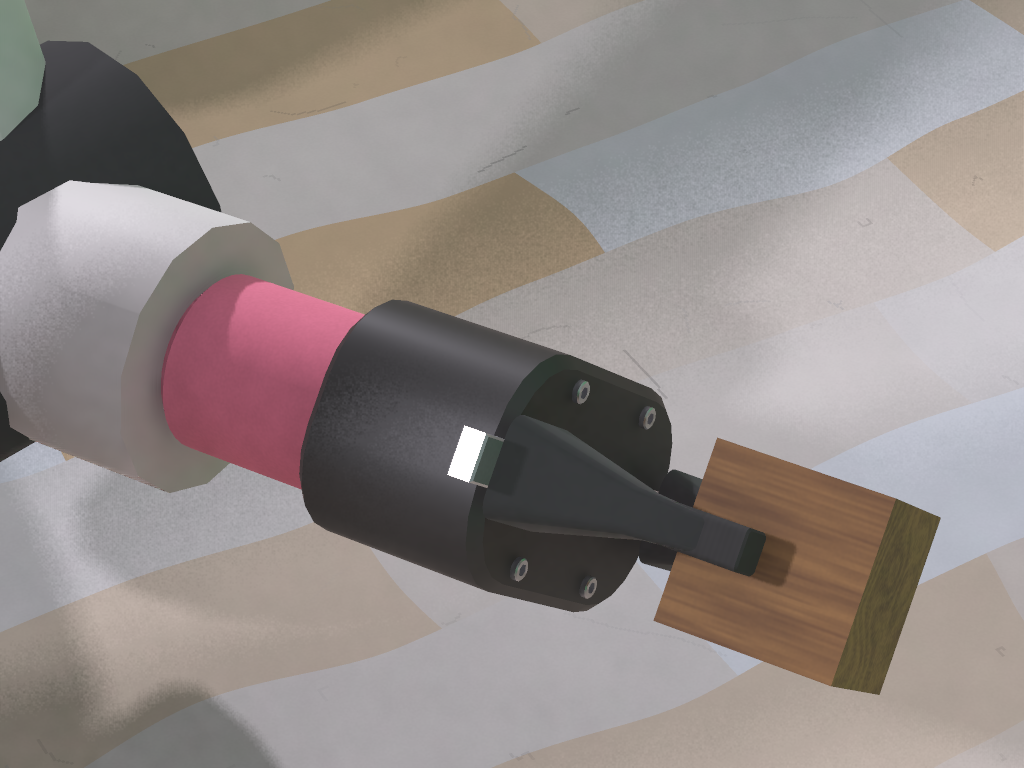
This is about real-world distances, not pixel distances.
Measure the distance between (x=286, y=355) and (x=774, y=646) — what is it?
0.13 meters

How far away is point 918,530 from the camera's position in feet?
2.06

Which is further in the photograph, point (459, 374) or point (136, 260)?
point (136, 260)

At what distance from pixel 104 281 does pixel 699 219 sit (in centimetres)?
26.8

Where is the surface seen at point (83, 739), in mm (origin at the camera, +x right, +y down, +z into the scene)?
(-103, 86, 749)

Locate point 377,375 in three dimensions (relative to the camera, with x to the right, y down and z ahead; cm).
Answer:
(-2.7, -0.2, 63.5)

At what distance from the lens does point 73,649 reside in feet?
2.53

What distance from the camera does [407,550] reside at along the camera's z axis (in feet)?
2.09

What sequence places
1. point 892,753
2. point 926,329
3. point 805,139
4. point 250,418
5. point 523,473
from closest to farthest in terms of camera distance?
point 523,473 < point 250,418 < point 892,753 < point 926,329 < point 805,139

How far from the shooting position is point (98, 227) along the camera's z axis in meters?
0.69

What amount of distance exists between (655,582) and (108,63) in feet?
0.63

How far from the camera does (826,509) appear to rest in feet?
2.00

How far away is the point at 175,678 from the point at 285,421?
12.2 centimetres

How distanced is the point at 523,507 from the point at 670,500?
0.096 ft

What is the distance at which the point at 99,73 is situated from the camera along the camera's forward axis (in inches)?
28.63

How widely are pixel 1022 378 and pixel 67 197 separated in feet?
0.95

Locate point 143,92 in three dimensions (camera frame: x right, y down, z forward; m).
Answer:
(-0.086, -0.068, 0.725)

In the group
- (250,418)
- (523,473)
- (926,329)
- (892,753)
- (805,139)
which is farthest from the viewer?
(805,139)

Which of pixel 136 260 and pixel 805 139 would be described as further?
pixel 805 139

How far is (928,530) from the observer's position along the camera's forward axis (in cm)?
63.5

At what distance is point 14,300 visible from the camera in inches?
27.16

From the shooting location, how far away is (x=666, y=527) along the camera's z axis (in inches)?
23.94
